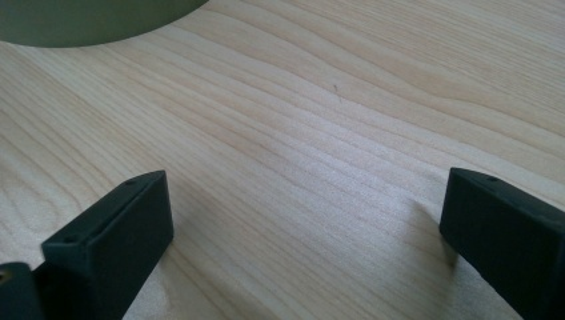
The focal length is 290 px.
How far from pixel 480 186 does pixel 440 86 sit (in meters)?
0.071

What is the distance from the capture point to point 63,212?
9.9 cm

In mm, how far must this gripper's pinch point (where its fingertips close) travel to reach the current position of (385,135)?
36

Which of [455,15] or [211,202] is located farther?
[455,15]

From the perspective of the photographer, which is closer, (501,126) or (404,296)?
(404,296)

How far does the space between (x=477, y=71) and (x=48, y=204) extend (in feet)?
0.597

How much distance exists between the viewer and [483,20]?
0.480 ft

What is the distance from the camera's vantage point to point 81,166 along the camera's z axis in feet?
0.353

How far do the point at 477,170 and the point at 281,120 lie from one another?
0.252 ft

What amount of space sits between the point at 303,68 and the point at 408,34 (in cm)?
5.7

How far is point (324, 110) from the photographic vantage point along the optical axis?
120 mm

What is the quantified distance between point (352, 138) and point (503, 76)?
78 mm

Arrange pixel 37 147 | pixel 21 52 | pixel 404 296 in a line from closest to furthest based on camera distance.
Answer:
pixel 404 296
pixel 37 147
pixel 21 52

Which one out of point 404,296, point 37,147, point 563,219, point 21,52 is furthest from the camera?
point 21,52

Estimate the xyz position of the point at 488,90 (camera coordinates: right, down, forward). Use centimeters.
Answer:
(9.0, -3.1, 12.6)

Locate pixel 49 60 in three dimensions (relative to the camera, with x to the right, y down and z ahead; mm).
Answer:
(-107, -46, 132)

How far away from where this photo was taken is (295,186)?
105 mm

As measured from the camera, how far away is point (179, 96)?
0.123 m

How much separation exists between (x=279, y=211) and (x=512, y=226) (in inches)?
2.51

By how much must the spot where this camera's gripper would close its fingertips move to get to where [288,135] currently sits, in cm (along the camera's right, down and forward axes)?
(-0.6, -1.6, 0.2)

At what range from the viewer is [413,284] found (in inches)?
3.53

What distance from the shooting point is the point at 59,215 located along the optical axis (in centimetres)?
9.9

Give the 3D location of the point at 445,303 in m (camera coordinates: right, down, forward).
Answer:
(0.050, 0.044, 0.087)

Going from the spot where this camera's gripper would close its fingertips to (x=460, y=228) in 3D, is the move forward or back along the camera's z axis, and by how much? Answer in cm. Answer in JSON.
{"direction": "back", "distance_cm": 3.5}

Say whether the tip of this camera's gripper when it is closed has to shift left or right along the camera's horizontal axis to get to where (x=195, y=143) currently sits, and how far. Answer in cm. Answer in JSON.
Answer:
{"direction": "left", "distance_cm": 4.3}

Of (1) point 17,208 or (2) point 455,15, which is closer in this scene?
(1) point 17,208

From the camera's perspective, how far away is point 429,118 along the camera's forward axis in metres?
0.119
